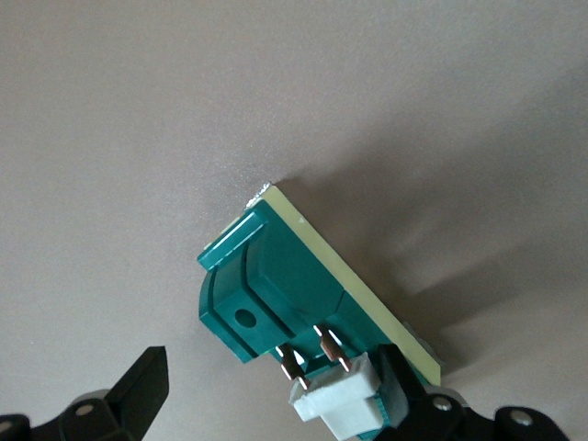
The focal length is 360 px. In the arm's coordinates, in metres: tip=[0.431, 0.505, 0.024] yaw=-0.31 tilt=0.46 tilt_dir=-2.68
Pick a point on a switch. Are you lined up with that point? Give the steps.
Switch: pixel (276, 276)
Where the gripper would land: (291, 317)
Offset right in the image ≈ 0.009 m, ignoring height (the point only appears left of the landing spot because of the viewpoint)
Offset up in the image ≈ 0.052 m
Image right, in the arm's axes = (cos(yaw), sin(yaw)) = (cos(-0.31), sin(-0.31)) = (0.952, -0.305)
Image up, in the arm's axes = (-sin(yaw), cos(yaw)) = (0.305, 0.952)
Move = offset right * image right + offset up * image up = 0.009 * (0.952, -0.305) + 0.052 * (0.305, 0.952) = (0.024, 0.047) m
Target = tip + move = (0.431, 0.505) + (0.024, 0.047) = (0.455, 0.552) m
Length of the move = sqrt(0.024^2 + 0.047^2) = 0.053 m
Lined up (within 0.02 m)? 0.053 >= 0.02, so no
